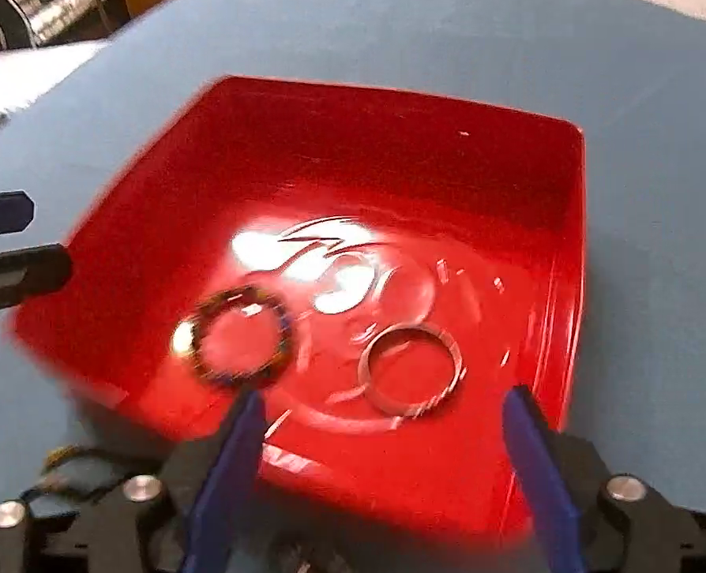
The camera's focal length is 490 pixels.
the red tray at pixel column 384, row 139–pixel column 423, row 9 distance:
33.9 centimetres
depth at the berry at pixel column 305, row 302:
not in this picture
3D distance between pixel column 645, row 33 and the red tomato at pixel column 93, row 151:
not in frame
